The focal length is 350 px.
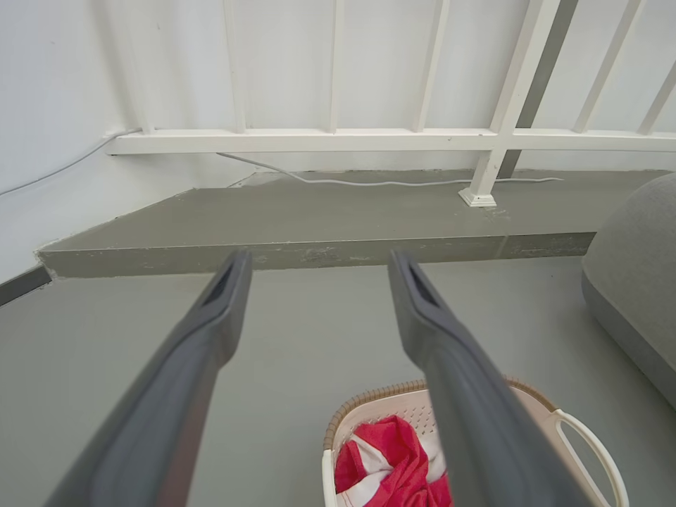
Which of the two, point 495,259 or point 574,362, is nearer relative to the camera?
point 574,362

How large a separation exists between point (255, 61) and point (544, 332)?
2.794 ft

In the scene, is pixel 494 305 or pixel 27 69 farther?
pixel 494 305

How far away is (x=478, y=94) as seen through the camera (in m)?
0.964

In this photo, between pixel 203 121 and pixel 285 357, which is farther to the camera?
pixel 203 121

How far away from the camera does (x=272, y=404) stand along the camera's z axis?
1.712 ft

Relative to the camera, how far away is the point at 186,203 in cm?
79.9

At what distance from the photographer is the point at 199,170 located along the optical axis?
84.4 cm

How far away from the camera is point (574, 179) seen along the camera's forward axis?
41.53 inches

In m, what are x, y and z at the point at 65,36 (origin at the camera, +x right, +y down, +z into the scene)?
(-0.444, -0.356, 0.500)

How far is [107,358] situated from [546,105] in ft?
3.957

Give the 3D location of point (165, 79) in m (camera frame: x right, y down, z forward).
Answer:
(-0.359, -0.363, 0.674)

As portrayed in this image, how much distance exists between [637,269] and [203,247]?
74.3 centimetres

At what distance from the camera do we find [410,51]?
858 millimetres

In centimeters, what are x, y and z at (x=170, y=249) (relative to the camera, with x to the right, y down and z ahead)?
(-33.9, -0.8, 67.2)

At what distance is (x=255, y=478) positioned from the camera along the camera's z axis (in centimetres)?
44.6

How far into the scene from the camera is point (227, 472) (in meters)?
0.447

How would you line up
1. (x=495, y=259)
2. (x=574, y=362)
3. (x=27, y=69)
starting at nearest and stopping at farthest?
(x=27, y=69), (x=574, y=362), (x=495, y=259)

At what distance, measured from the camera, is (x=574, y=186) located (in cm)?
101.1

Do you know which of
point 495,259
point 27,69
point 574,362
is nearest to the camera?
point 27,69

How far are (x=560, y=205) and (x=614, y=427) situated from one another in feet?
1.815

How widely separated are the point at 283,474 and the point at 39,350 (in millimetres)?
467

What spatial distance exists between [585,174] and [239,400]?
1.160 metres
